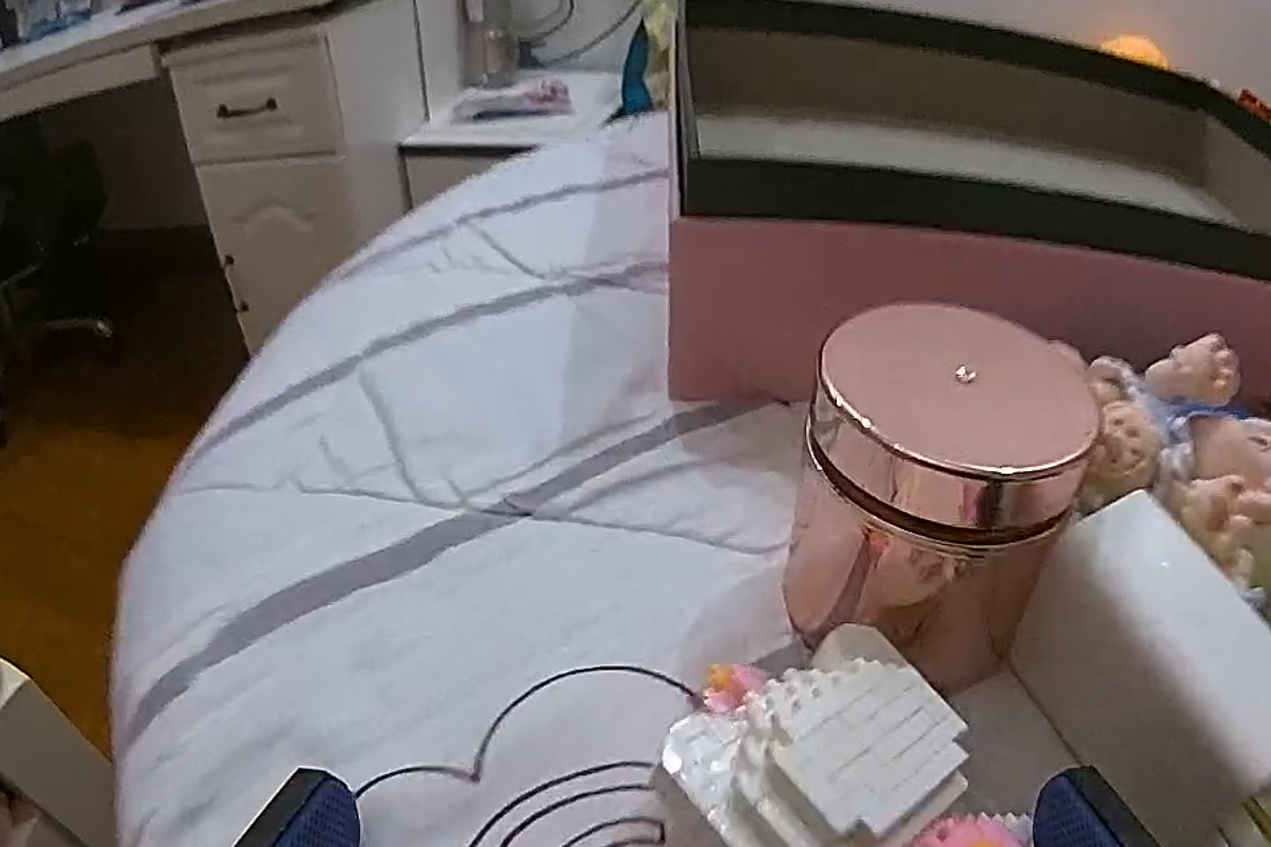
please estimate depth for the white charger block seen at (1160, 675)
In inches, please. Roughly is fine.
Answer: Roughly 4 inches.
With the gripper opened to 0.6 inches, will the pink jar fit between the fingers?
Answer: No.
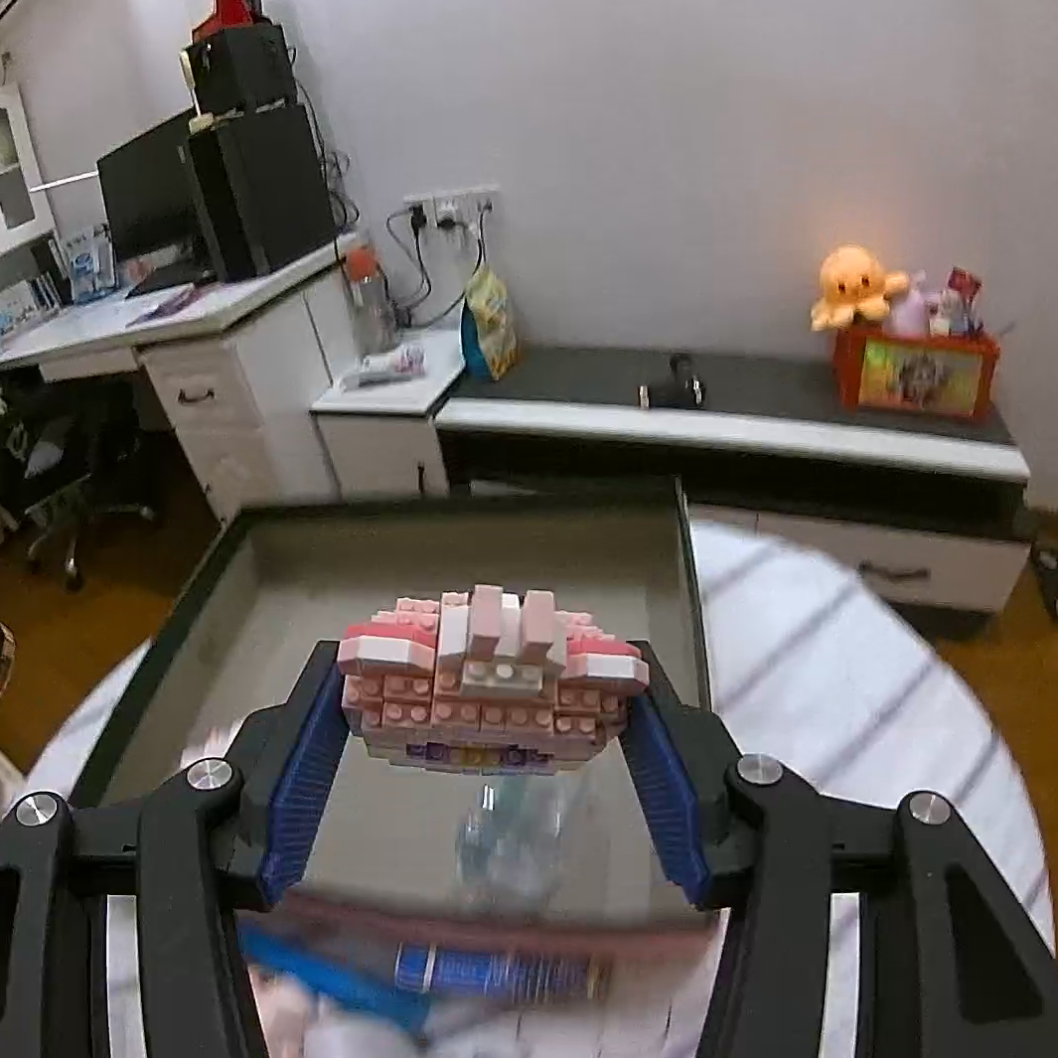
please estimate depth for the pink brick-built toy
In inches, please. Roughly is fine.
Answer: Roughly 4 inches.
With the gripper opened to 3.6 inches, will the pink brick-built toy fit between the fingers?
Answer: Yes.
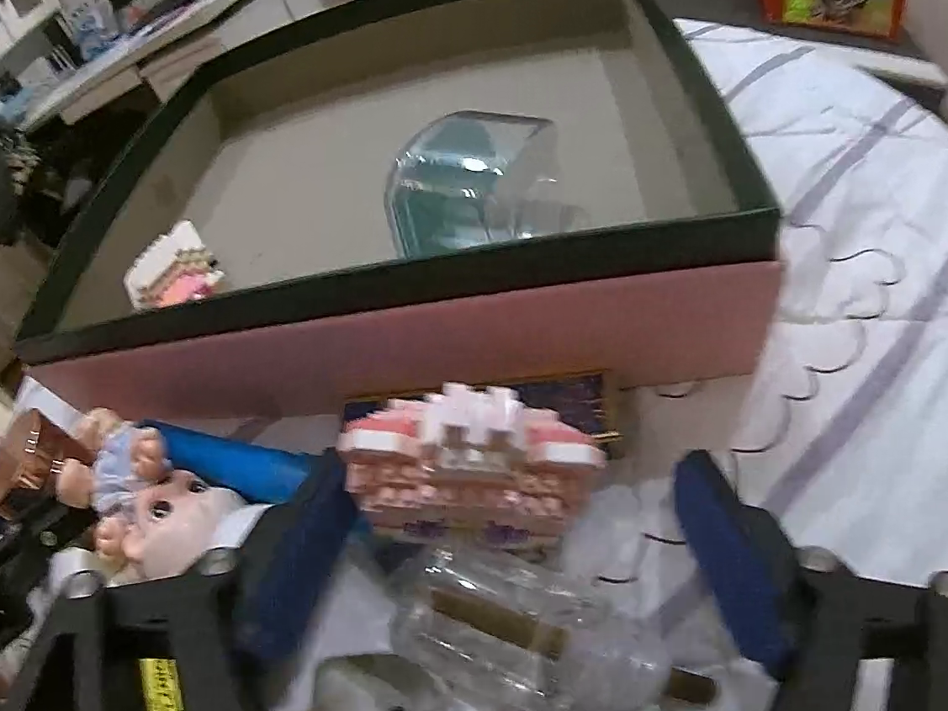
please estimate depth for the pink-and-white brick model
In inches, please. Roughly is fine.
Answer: Roughly 3 inches.
